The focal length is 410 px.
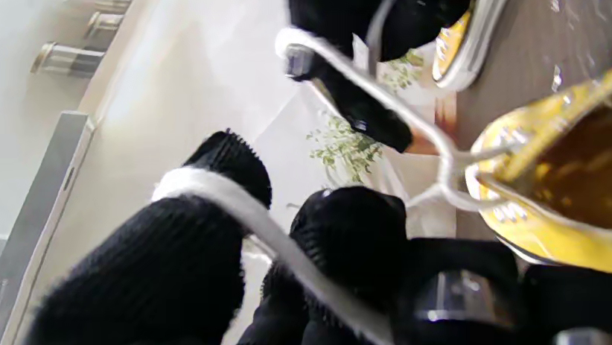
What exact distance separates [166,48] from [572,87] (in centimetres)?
55.2

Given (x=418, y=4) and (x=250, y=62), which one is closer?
(x=418, y=4)

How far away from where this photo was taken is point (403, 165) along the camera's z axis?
0.539 meters

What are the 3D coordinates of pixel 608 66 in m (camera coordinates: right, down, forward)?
(0.139, -0.049, 0.169)

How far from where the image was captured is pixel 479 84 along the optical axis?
41.8cm

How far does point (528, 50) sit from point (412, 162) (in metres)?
0.271

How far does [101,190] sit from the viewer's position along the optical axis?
0.535 m

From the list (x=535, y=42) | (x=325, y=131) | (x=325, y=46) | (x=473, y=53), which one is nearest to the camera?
(x=325, y=46)

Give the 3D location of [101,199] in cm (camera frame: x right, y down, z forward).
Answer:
(-24.4, 3.2, 53.1)

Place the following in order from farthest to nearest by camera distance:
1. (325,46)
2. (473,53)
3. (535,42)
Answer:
(473,53) > (535,42) > (325,46)

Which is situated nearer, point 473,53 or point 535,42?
point 535,42

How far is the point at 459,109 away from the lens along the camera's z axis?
51.3cm

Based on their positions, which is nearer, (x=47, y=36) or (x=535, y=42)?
(x=535, y=42)

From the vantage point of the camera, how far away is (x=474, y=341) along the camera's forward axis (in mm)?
59

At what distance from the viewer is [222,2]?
2.119 feet

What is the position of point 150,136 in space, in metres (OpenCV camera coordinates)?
(-0.200, -0.047, 0.561)

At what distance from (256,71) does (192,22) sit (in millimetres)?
130

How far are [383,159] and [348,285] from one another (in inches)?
18.90

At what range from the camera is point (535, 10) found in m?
0.269

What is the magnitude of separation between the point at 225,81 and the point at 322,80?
43.2 centimetres

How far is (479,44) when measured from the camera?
394mm

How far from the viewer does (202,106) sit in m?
0.575

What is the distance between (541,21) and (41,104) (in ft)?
1.978
